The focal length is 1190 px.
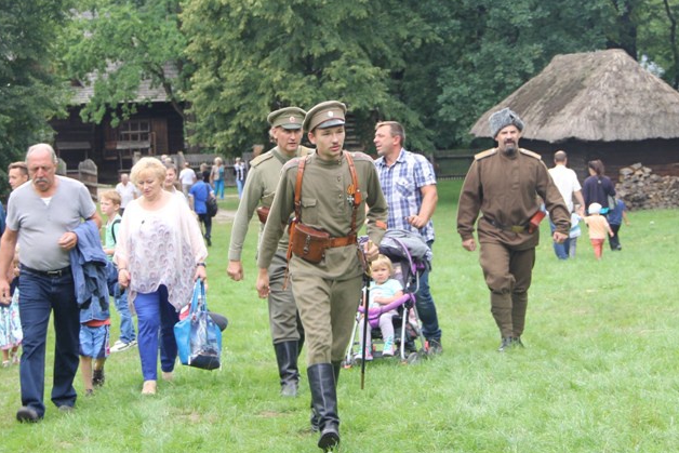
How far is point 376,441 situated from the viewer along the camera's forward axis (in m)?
7.11

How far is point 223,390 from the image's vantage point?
931 centimetres

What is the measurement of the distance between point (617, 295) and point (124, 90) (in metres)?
39.0

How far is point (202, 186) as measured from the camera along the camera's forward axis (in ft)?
89.7

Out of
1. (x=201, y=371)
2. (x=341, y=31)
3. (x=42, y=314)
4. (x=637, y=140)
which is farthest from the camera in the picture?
(x=341, y=31)

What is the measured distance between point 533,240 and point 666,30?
3626cm

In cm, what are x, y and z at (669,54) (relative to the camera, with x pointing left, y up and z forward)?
(-1245, 648, 4473)

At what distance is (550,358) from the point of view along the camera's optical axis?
953cm

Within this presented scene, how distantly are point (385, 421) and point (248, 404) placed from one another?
4.67 feet

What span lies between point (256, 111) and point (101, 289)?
96.2 feet

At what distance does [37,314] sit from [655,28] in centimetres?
3848

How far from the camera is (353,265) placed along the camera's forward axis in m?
7.60

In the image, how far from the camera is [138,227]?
950 cm

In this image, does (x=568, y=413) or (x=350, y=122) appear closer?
(x=568, y=413)

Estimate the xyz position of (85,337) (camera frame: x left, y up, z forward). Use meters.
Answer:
(2.06, -0.90, 9.66)

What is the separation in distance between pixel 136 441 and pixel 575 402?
284 centimetres

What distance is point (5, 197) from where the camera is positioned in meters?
29.8

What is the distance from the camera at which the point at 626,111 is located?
3287 centimetres

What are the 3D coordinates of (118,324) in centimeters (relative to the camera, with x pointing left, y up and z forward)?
(293, -130, 1575)

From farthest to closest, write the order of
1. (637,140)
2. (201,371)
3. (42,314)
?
(637,140)
(201,371)
(42,314)

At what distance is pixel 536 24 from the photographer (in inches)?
1577

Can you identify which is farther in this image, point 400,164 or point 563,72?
point 563,72

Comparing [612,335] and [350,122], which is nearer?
[612,335]
